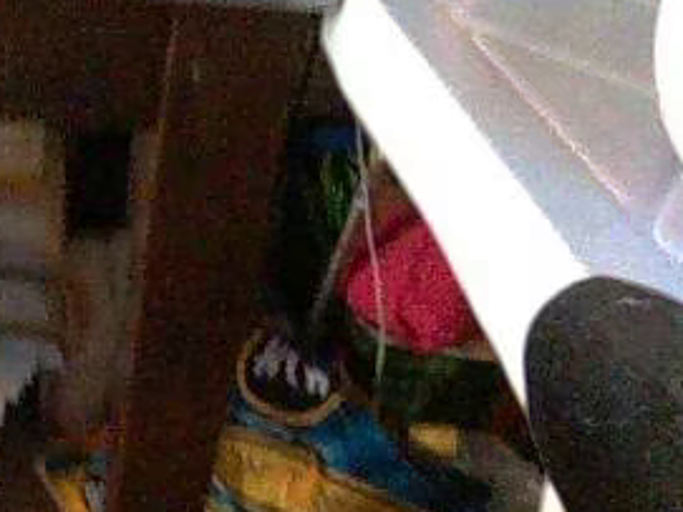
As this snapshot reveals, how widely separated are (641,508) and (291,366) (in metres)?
0.846

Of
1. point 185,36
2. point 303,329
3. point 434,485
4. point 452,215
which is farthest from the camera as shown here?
point 303,329

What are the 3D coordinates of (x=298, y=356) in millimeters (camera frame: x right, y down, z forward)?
(-41, 93, 935)

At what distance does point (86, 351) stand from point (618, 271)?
0.724 m

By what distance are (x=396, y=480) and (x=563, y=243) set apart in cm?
63.2

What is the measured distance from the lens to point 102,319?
0.939 metres

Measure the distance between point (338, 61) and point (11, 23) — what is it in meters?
0.135

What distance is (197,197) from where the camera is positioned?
488mm

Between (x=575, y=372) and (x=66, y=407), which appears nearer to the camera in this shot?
(x=575, y=372)

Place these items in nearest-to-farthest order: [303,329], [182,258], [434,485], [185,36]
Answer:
[185,36] < [182,258] < [434,485] < [303,329]

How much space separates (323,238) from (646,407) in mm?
962

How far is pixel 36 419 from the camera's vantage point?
3.084 feet

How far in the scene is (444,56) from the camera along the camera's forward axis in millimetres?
361

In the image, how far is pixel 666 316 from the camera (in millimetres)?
93

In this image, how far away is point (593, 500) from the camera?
3.66 inches

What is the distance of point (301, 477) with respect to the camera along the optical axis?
2.855ft

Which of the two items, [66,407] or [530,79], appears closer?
[530,79]

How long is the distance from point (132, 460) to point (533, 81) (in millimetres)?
356

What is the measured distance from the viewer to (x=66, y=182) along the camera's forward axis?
40.11 inches

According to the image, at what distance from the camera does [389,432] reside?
90.2 cm

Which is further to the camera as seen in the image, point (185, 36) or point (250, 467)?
point (250, 467)

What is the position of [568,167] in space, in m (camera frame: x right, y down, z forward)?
(0.063, -0.025, 0.305)

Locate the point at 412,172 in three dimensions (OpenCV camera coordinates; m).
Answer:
(0.023, -0.028, 0.358)
